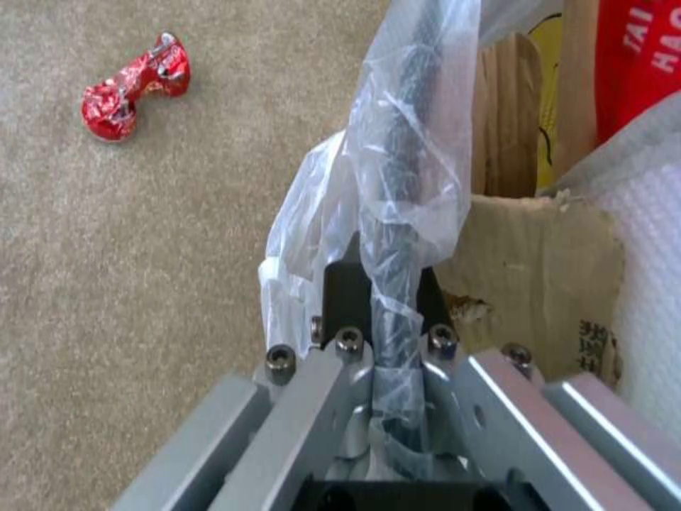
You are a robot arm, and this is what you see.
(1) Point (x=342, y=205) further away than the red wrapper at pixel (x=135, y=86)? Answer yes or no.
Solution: no
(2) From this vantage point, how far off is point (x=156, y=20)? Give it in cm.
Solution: 46.6 centimetres
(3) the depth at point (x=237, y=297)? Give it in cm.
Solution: 37.5 centimetres
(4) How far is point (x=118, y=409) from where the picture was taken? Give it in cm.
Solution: 32.3 centimetres
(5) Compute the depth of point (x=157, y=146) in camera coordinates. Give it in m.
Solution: 0.410 metres
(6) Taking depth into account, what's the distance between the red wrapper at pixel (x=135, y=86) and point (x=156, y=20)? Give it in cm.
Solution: 12.7 centimetres
